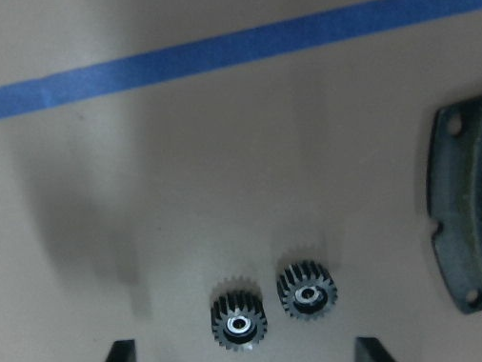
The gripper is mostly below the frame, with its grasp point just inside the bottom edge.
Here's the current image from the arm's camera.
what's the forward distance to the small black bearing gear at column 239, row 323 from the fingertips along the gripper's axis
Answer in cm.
1.7 cm
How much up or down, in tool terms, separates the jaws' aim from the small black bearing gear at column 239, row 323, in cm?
up 0.5 cm
